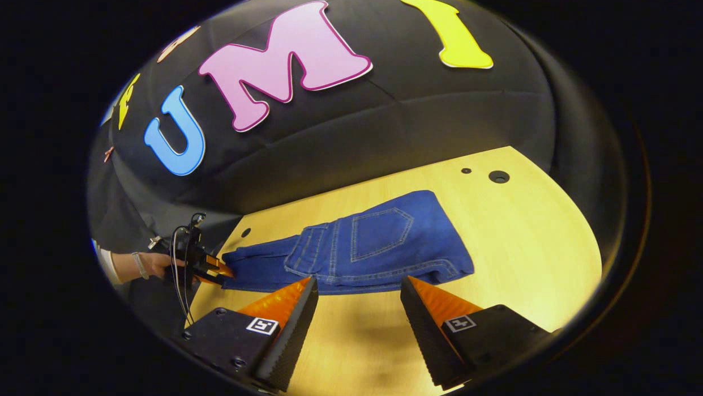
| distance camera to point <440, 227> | 27.7 centimetres. |
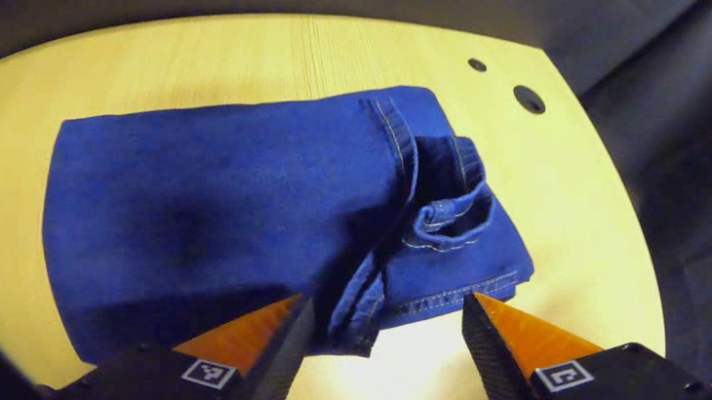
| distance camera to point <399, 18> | 31.0 centimetres. |
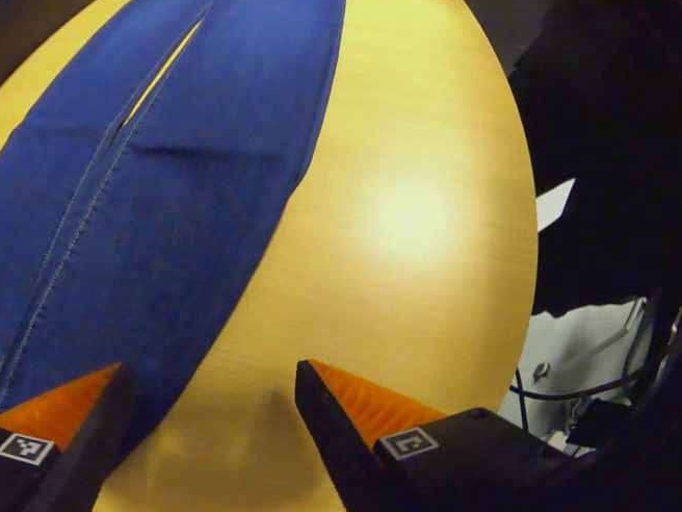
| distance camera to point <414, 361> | 16.1 centimetres. |
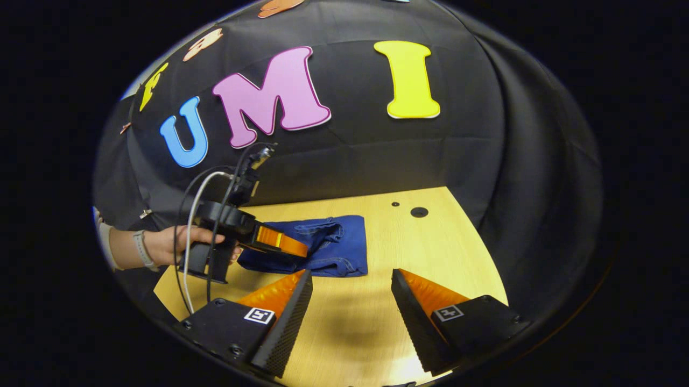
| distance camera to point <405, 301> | 9.8 centimetres. |
